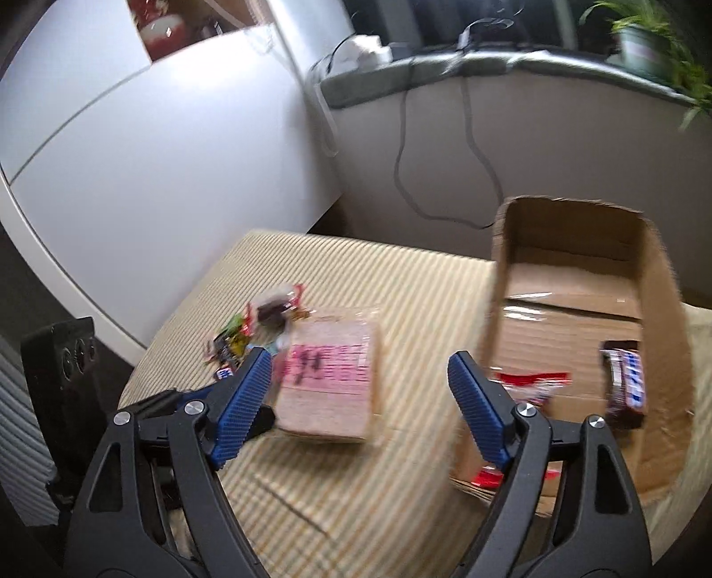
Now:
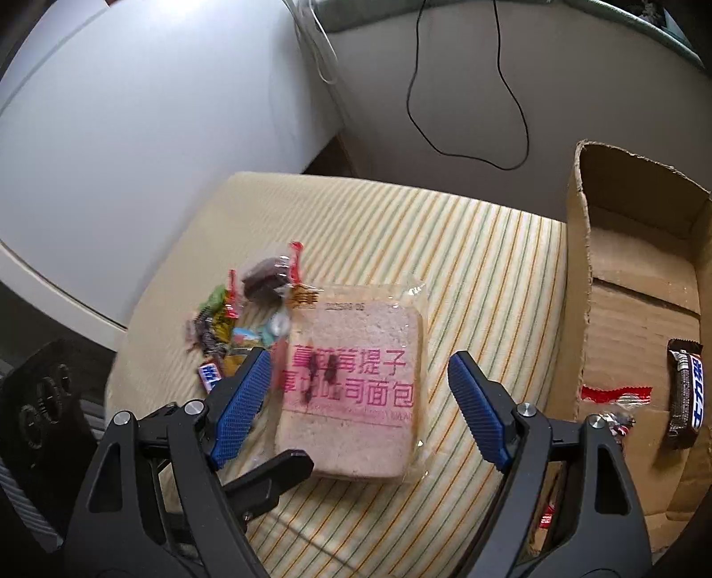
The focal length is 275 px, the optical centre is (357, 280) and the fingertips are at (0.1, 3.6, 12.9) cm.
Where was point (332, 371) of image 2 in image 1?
[316, 361]
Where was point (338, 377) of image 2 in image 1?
[320, 364]
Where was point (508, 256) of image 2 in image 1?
[454, 291]
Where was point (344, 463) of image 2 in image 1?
[320, 426]
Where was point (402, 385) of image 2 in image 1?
[362, 366]
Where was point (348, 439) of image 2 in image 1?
[324, 407]
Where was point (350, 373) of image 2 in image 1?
[328, 361]
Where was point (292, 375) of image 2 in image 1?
[289, 364]
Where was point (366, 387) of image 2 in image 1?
[338, 369]
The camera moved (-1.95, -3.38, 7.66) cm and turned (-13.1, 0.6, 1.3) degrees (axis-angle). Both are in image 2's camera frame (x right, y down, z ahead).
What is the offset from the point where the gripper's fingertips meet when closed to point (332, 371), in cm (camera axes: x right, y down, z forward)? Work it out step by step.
Match in image 1: (316, 361)
Lens distortion: small
With the camera's turn undone = (316, 361) rotated by (13.1, -0.6, -1.3) degrees = (316, 297)
Parallax in y = 297 - 371 = -74 px
Pixels from centre = 297 - 280 = 17 px
Depth = (focal length * move down - pixels from centre * move ahead) / parallax = (275 * (-3.38) - 17 * 7.66) / (-74) = (-929.5 - 130.22) / (-74) = -1059.72 / (-74) = 14.3 cm
Right of the camera: about -1.4 cm
Down from the camera: about 5.0 cm
From the fingertips = (right, down, depth) - fingertips = (-1.4, 5.0, 14.3) - (0.1, 3.6, 12.9) = (-1.5, 1.4, 1.4) cm
Would closing now pinch that exact spot? maybe
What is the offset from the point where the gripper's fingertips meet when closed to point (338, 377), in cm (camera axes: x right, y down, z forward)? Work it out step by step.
Match in image 1: (320, 364)
Lens distortion: small
With the camera's turn undone = (320, 364) rotated by (13.1, -0.6, -1.3) degrees = (320, 300)
Parallax in y = 300 - 377 = -77 px
Pixels from centre = 300 - 280 = 20 px
Depth = (focal length * move down - pixels from centre * move ahead) / parallax = (275 * (-3.38) - 20 * 7.66) / (-77) = (-929.5 - 153.2) / (-77) = -1082.7 / (-77) = 14.1 cm
Right of the camera: about -1.0 cm
Down from the camera: about 5.2 cm
From the fingertips = (right, down, depth) - fingertips = (-1.0, 5.2, 14.1) - (0.1, 3.6, 12.9) = (-1.1, 1.6, 1.2) cm
Would closing now pinch that exact spot? maybe
